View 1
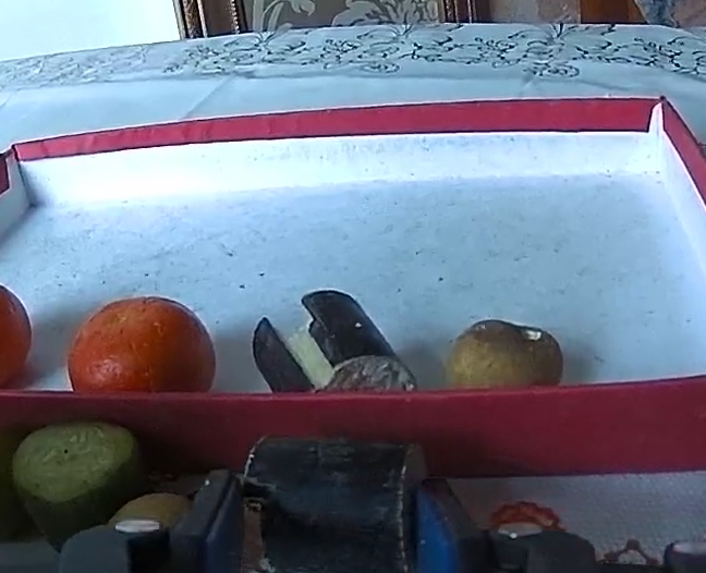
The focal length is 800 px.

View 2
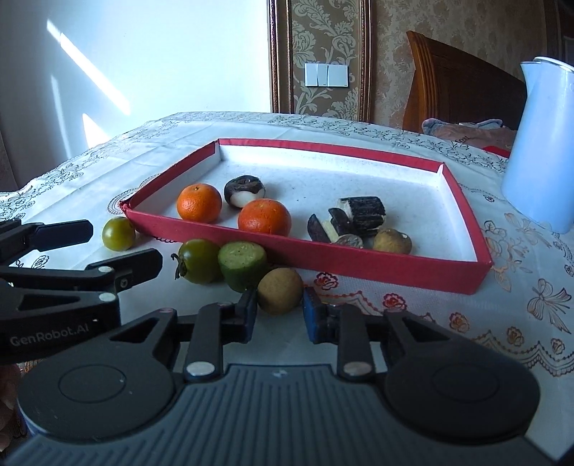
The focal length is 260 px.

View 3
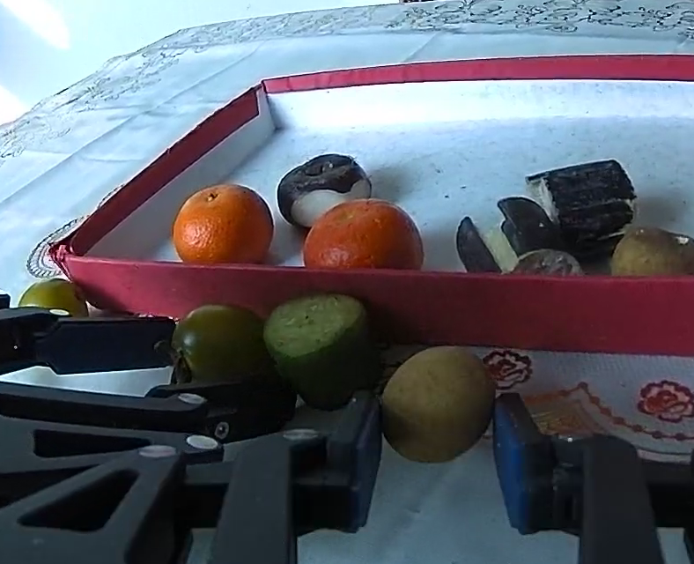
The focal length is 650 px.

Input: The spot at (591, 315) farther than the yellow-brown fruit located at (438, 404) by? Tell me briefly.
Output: About 0.045 m.
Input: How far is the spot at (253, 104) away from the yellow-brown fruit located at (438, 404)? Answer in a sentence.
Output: It comes to 0.303 m.
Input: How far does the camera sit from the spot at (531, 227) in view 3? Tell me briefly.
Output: Around 0.200 m.
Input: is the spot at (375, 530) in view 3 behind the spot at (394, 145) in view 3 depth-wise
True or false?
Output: False
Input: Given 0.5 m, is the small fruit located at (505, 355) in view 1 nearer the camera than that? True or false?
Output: True
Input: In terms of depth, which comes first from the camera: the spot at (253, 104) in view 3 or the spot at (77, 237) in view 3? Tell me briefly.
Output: The spot at (77, 237) in view 3.
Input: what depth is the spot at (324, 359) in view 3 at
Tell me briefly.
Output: Around 0.194 m.
